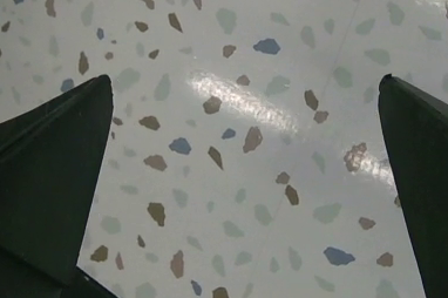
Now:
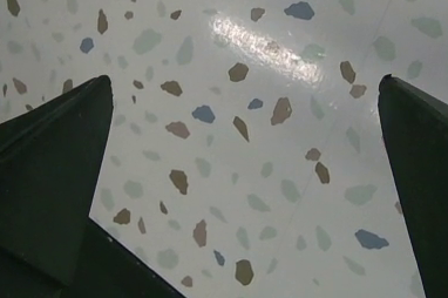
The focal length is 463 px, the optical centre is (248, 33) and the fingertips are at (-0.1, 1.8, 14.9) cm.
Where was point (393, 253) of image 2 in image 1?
[359, 267]
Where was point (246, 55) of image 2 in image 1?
[220, 89]
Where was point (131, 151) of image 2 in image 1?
[110, 187]
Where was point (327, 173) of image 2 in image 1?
[296, 194]
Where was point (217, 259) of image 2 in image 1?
[194, 289]
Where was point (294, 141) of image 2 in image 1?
[265, 167]
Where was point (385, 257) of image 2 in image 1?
[352, 272]
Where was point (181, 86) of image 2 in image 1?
[158, 120]
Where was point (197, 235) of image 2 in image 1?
[174, 266]
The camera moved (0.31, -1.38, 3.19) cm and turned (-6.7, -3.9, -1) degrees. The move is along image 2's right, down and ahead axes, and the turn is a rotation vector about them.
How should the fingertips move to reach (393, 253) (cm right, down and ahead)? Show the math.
In image 1: (359, 267)
Lens distortion: small
Without the rotation = (359, 267) rotated by (6.7, 3.9, 1) degrees = (383, 208)
Parallax in y = 208 - 253 = -45 px
Pixels from centre = 208 - 33 = 175 px
Depth = (focal length · move down - pixels from centre · move ahead) / parallax = (463 · (-1.38) - 175 · 3.19) / (-45) = (-638.94 - 558.25) / (-45) = -1197.19 / (-45) = 26.6 cm
Right of the camera ≈ 8.5 cm
Down from the camera ≈ 12.9 cm
Offset = (right, down, depth) - fingertips = (8.5, 12.9, 26.6) - (-0.1, 1.8, 14.9) = (8.6, 11.1, 11.7) cm
Is that point where the fingertips would close? no
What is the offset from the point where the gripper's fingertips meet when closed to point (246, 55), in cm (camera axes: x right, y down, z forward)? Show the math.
In image 1: (220, 89)
Lens distortion: small
Without the rotation = (220, 89) rotated by (6.7, 3.9, 1) degrees = (251, 34)
Parallax in y = 34 - 55 = -21 px
Pixels from centre = 34 - 33 = 1 px
Depth = (focal length · move down - pixels from centre · move ahead) / parallax = (463 · (-1.38) - 1 · 3.19) / (-21) = (-638.94 - 3.19) / (-21) = -642.13 / (-21) = 30.6 cm
Right of the camera = (x - centre x) · depth / focal length = (246 - 248) · 30.6 / 463 = -0.1 cm
Down from the camera = (y - centre y) · depth / focal length = (55 - 33) · 30.6 / 463 = 1.5 cm
Offset = (right, down, depth) - fingertips = (-0.1, 1.5, 30.6) - (-0.1, 1.8, 14.9) = (0.0, -0.3, 15.7) cm
Is that point where the fingertips would close? no
